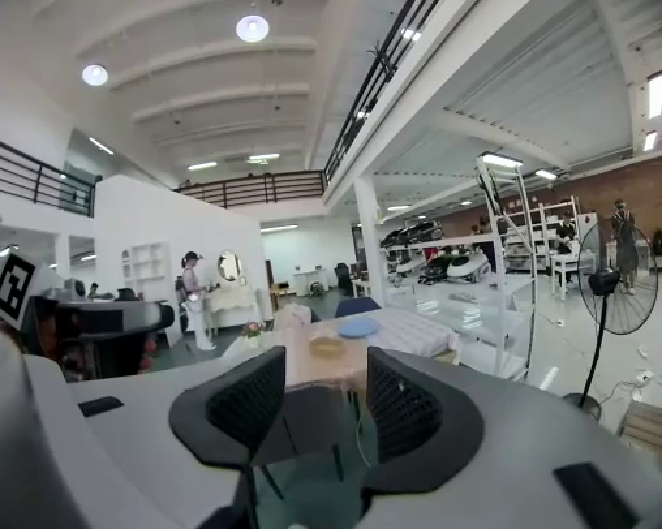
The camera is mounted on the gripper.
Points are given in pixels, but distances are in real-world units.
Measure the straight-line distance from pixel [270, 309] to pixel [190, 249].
198 cm.
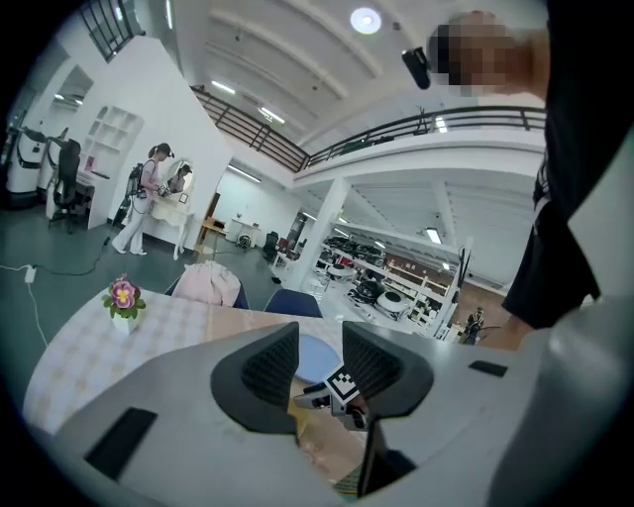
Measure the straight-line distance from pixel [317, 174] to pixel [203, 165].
236 cm.
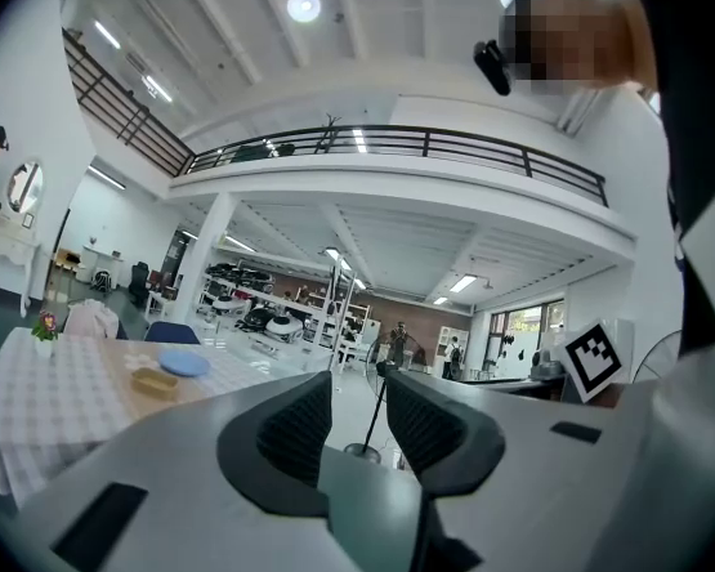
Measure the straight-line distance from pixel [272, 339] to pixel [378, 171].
204 cm.
